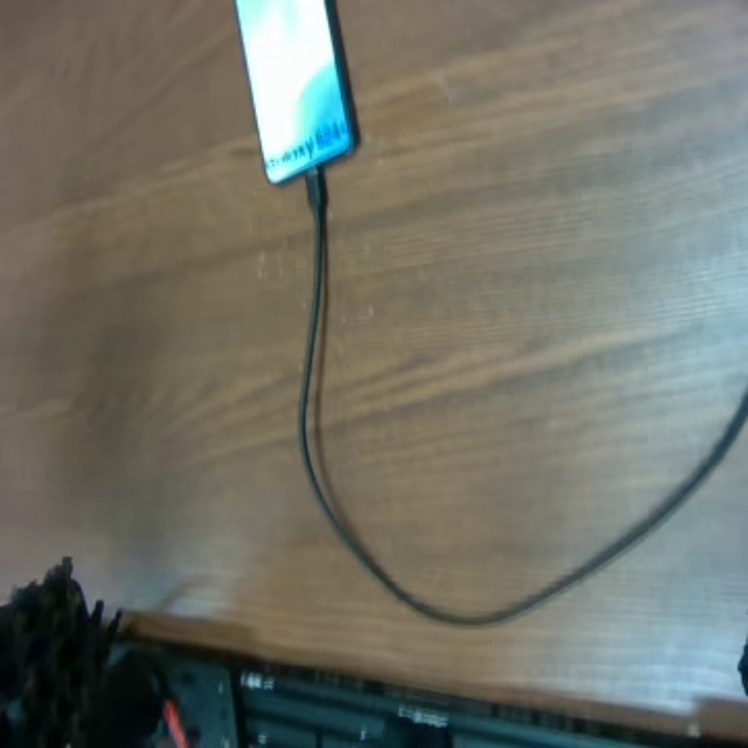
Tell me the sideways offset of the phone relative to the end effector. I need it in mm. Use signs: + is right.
-97
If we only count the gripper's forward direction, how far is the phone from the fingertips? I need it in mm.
392
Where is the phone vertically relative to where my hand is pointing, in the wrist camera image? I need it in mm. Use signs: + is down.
-65
